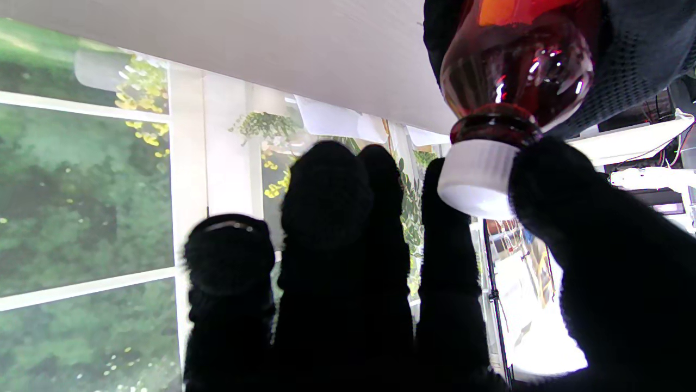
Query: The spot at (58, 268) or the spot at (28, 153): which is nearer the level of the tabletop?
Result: Of the spot at (58, 268) and the spot at (28, 153), the spot at (28, 153) is lower.
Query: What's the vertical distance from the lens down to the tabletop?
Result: The camera is 24.8cm above the tabletop.
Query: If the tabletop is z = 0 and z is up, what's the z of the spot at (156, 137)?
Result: Measured up from the tabletop, the spot at (156, 137) is at 10.5cm.
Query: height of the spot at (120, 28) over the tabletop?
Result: Measured up from the tabletop, the spot at (120, 28) is at 0.0cm.
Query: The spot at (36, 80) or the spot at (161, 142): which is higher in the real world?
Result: The one that's higher is the spot at (161, 142).
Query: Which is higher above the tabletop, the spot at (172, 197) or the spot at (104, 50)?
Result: Of the spot at (172, 197) and the spot at (104, 50), the spot at (172, 197) is higher.
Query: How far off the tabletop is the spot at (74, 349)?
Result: Measured up from the tabletop, the spot at (74, 349) is at 35.2cm.
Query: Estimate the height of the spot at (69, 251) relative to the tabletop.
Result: Relative to the tabletop, the height of the spot at (69, 251) is 24.5cm.
